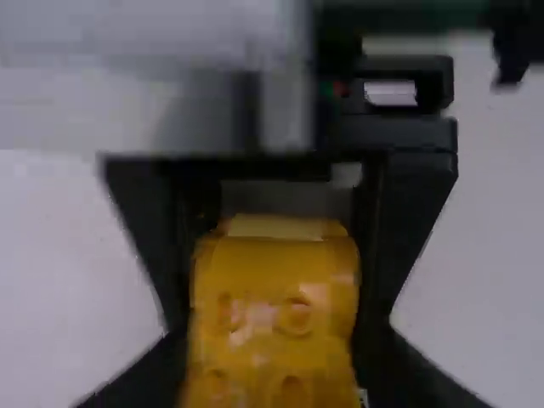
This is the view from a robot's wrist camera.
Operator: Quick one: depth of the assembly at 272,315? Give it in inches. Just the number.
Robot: 3.2
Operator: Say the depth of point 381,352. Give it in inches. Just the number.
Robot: 2.8
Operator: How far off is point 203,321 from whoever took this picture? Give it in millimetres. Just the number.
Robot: 82
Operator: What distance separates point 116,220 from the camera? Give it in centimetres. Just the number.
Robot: 16.0
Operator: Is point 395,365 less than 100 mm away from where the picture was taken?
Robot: yep
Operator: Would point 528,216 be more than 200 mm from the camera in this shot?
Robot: nope
